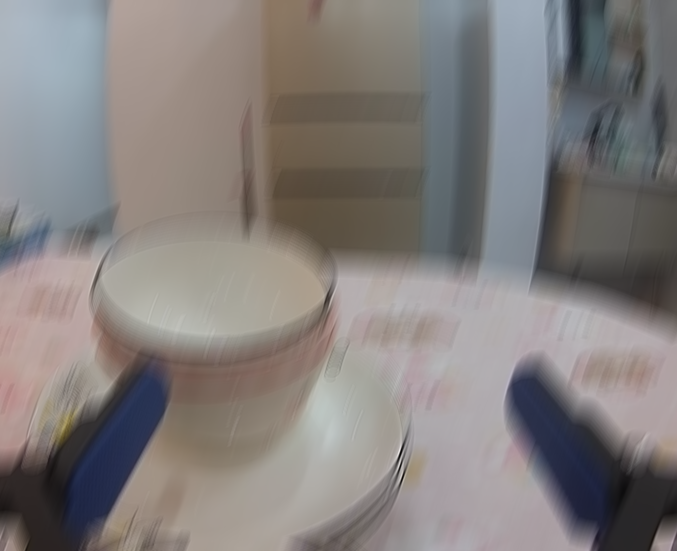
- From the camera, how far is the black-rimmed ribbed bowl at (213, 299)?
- The depth is 214 mm.
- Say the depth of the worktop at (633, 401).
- Approximately 248 mm.
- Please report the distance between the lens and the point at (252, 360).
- That's 148 mm.
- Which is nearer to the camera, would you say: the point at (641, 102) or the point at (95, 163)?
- The point at (641, 102) is the nearer one.
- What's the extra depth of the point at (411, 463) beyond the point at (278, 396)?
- Depth difference is 62 mm.
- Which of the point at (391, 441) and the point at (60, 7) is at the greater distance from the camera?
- The point at (60, 7) is the farther one.
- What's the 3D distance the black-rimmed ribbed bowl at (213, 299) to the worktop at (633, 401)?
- Close to 318 mm.
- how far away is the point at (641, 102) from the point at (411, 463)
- ~2314 mm
